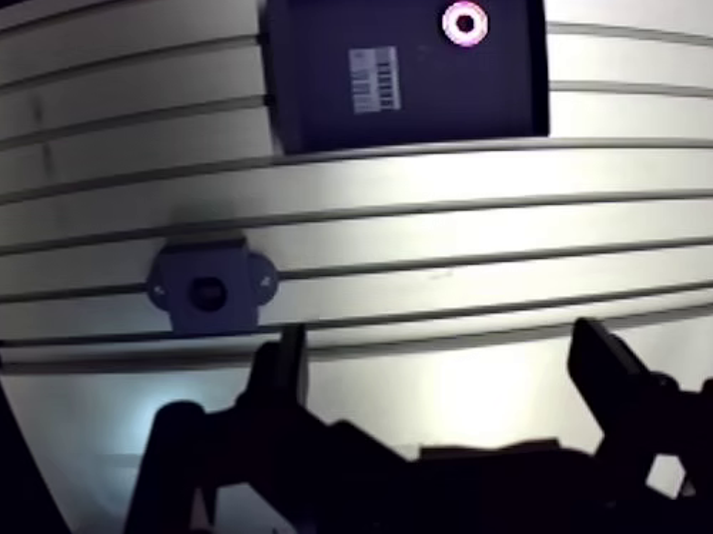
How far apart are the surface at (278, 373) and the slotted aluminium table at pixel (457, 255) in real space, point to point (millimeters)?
355 mm
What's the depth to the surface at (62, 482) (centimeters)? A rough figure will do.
54 cm
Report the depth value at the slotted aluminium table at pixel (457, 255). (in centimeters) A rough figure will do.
47 cm
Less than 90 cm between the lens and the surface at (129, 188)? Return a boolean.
true
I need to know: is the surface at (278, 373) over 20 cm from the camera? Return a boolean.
false
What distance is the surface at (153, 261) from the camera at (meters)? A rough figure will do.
0.46 m
